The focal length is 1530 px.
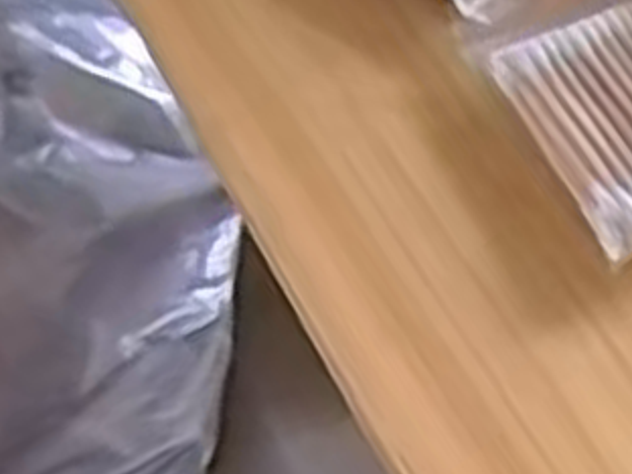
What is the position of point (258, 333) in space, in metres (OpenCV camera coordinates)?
(-0.036, 0.061, 0.972)

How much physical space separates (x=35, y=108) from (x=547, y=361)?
2.147 feet

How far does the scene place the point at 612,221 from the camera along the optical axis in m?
0.39

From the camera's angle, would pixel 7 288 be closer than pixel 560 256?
No

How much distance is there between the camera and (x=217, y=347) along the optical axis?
37.70 inches

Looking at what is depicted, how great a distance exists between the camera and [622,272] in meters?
0.39

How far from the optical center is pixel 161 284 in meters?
0.92

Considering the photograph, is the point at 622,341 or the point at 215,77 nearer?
the point at 622,341

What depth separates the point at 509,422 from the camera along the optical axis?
36.9 centimetres

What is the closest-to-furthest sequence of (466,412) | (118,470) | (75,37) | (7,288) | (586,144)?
1. (466,412)
2. (586,144)
3. (7,288)
4. (118,470)
5. (75,37)

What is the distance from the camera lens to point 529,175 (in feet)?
1.35

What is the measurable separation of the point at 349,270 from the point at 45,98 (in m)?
0.63

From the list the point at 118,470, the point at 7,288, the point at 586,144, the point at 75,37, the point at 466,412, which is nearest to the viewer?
the point at 466,412

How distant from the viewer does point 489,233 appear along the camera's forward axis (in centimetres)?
40.5

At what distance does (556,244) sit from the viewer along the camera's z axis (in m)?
0.40

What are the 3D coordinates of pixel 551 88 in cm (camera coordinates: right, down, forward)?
(6.6, -4.1, 42.2)

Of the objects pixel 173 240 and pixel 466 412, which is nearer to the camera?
pixel 466 412

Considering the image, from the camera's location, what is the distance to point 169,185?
3.087ft

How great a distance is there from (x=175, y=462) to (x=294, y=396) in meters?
0.09

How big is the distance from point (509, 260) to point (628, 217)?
33 millimetres

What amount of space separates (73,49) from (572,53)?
602 millimetres

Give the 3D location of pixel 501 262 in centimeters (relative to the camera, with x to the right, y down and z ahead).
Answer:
(4.9, 0.7, 39.9)

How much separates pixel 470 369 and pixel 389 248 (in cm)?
4.3
